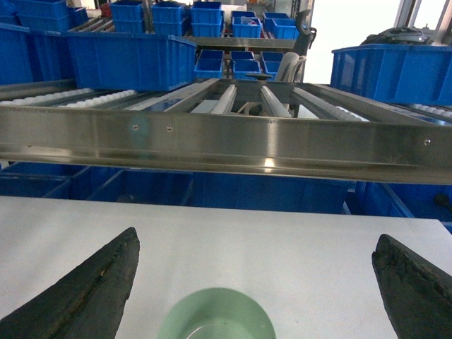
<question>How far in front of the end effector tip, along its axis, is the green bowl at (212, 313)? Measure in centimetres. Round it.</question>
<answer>About 13 centimetres along the axis.</answer>
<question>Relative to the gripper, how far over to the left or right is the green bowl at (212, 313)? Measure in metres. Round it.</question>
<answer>Best guess: 0.03 metres to the left.</answer>
